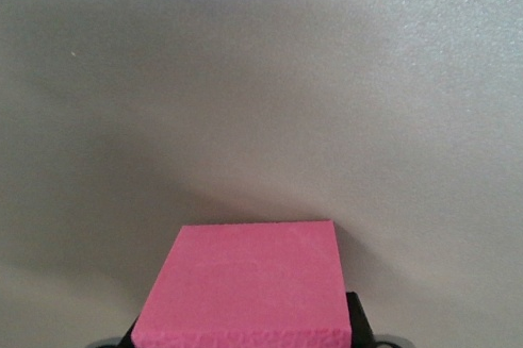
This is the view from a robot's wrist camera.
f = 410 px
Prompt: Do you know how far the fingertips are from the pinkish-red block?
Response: 5 centimetres

